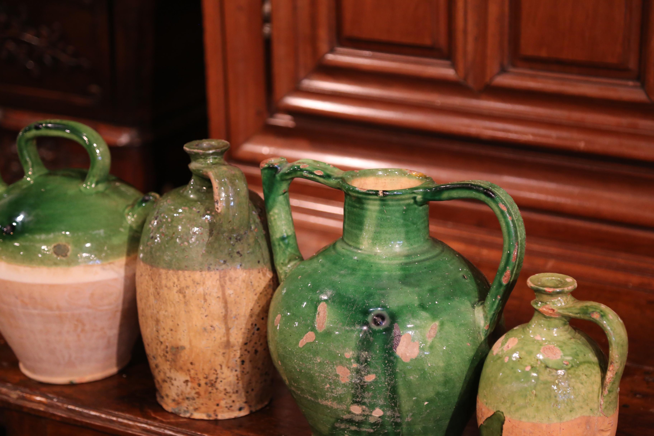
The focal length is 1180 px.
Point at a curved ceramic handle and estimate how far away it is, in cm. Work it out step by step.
Position in the image: (507, 231)
Opposite edges: (476, 180), (494, 327)
Size in the image = sqrt((494 - 476)^2 + (327 - 180)^2) = 148 px
Physical size: about 16.7 cm
Distance from the camera = focal length * physical size / size in the image = 1180 * 16.7 / 148 = 133.1 cm
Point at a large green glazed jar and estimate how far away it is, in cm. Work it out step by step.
Position in the image: (207, 292)
Opposite edges: (205, 139), (209, 417)
Size in the image = sqrt((209 - 205)^2 + (417 - 139)^2) = 278 px
Physical size: about 34.6 cm
Distance from the camera = focal length * physical size / size in the image = 1180 * 34.6 / 278 = 146.9 cm
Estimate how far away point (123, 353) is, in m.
1.625
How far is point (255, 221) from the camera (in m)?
1.471
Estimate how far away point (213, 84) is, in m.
2.040
